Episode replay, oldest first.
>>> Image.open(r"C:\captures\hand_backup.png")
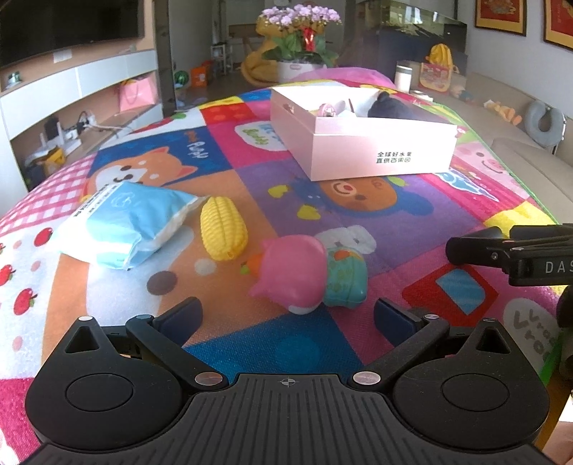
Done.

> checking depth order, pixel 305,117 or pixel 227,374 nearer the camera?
Pixel 227,374.
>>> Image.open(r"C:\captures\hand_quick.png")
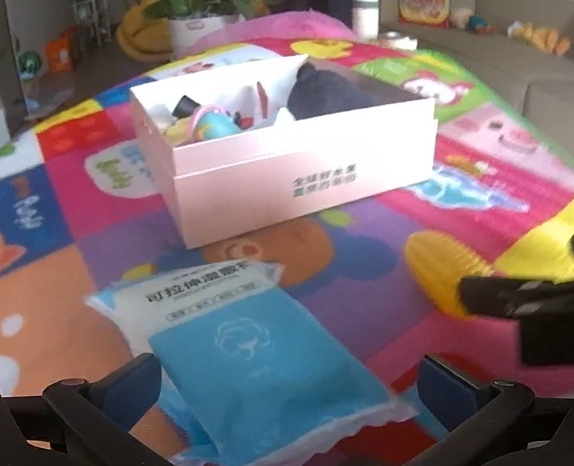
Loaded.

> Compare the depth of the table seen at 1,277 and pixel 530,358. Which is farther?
The table seen at 1,277.
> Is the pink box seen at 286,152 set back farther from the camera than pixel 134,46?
No.
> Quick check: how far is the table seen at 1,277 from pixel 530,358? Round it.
About 31 cm.
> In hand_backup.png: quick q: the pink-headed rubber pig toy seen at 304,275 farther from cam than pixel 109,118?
No.
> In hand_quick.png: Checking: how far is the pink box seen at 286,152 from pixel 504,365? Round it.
About 17 cm.
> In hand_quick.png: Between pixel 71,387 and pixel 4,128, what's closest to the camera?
Pixel 71,387.
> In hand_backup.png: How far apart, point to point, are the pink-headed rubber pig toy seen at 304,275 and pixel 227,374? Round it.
About 7 cm.
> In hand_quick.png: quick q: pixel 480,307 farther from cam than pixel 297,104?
No.
